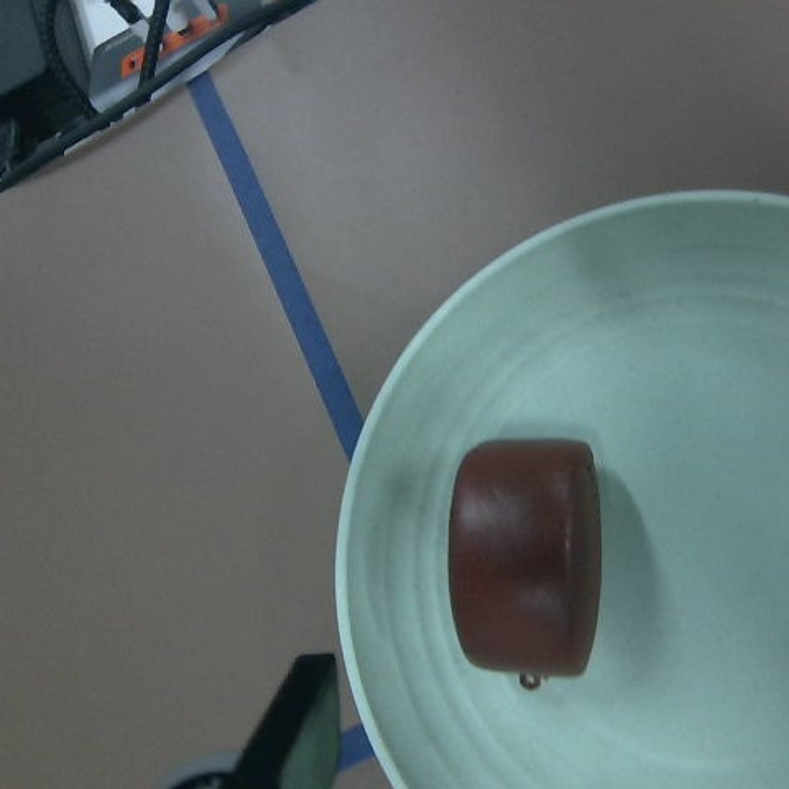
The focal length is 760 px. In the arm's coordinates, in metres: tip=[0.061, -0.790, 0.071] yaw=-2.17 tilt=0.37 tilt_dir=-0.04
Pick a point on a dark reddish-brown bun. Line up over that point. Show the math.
Dark reddish-brown bun: pixel (526, 556)
Spot straight below the gripper: (581, 651)
Offset right in the image ≈ -0.011 m
Offset up in the image ≈ 0.024 m
Image right, in the arm's axes = (cos(yaw), sin(yaw)) = (cos(-2.17), sin(-2.17)) = (-0.564, -0.826)
Image up, in the arm's axes = (-sin(yaw), cos(yaw)) = (0.826, -0.564)
Move = offset right * image right + offset up * image up = -0.011 * (-0.564, -0.826) + 0.024 * (0.826, -0.564) = (0.026, -0.004) m
Target = tip + move = (0.061, -0.790) + (0.026, -0.004) = (0.087, -0.794) m
Distance to move = sqrt(0.026^2 + (-0.004)^2) = 0.026 m
Lined up before the move (within 0.02 m)? 0.026 >= 0.02, so no
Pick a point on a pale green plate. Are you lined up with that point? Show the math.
Pale green plate: pixel (765, 426)
Spot straight below the gripper: (581, 651)
Offset right in the image ≈ 0.051 m
Offset up in the image ≈ 0.059 m
Image right, in the arm's axes = (cos(yaw), sin(yaw)) = (cos(-2.17), sin(-2.17)) = (-0.564, -0.826)
Image up, in the arm's axes = (-sin(yaw), cos(yaw)) = (0.826, -0.564)
Move = offset right * image right + offset up * image up = 0.051 * (-0.564, -0.826) + 0.059 * (0.826, -0.564) = (0.020, -0.075) m
Target = tip + move = (0.061, -0.790) + (0.020, -0.075) = (0.081, -0.865) m
Distance to move = sqrt(0.020^2 + (-0.075)^2) = 0.078 m
Lined up (within 0.02 m)? 0.078 >= 0.02, so no
